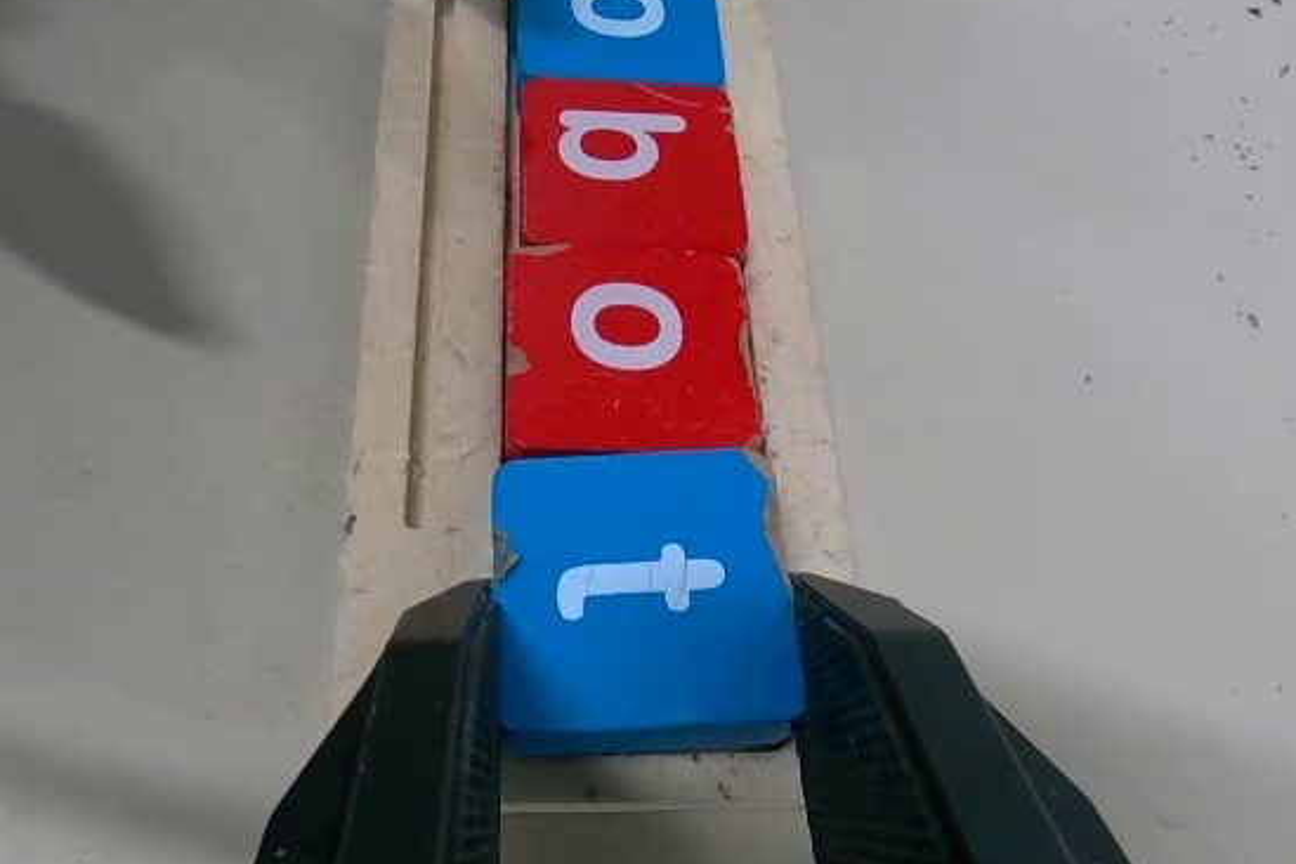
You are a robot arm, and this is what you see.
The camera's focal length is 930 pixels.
(1) Sorting by position in the frame with the highest in the image listed first, which of the blue tile located at x=640, y=588 or the red block located at x=624, y=336 comes first?
Options: the blue tile | the red block
Solution: the red block
(2) If the photo were read like a map with north at the top, which of the blue tile located at x=640, y=588 or the red block located at x=624, y=336 would be further north?
Options: the blue tile | the red block
Solution: the red block
